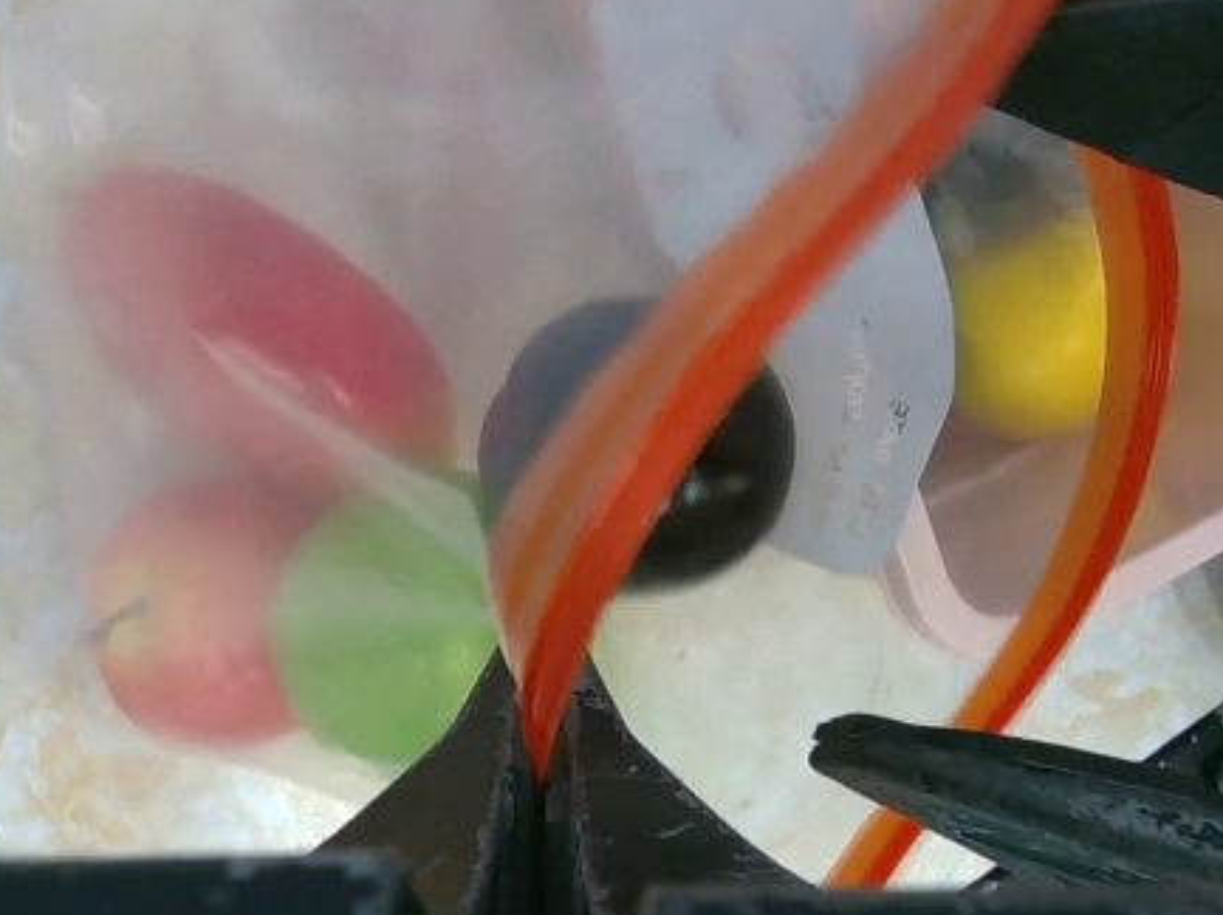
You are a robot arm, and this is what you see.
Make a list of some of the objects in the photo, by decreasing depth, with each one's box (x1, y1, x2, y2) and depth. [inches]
yellow lemon: [949, 212, 1107, 441], 14.4 in
red apple: [65, 167, 455, 486], 13.1 in
red apple: [88, 480, 316, 746], 13.0 in

